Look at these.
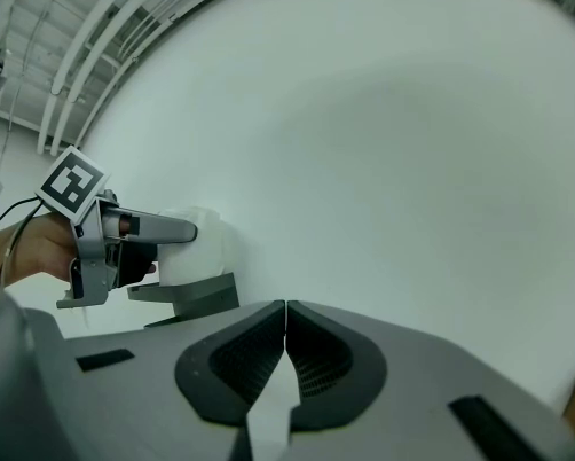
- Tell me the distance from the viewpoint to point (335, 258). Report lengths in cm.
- 20.4 centimeters
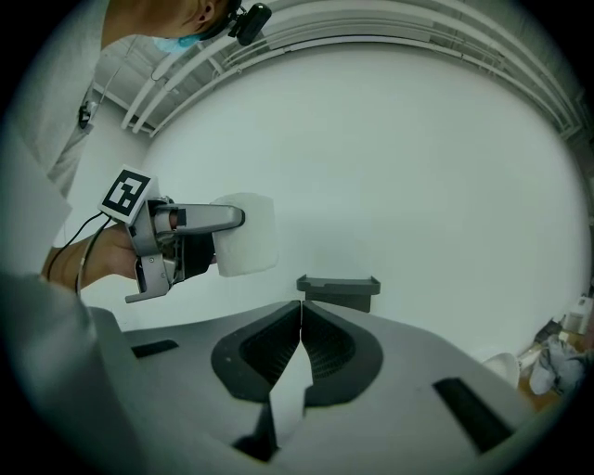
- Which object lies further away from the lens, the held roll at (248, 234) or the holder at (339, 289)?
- the holder
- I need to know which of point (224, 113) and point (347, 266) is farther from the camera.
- point (224, 113)
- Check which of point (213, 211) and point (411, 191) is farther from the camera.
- point (411, 191)
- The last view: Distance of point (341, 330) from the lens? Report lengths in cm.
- 6.3 centimeters
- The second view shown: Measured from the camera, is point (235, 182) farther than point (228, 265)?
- yes
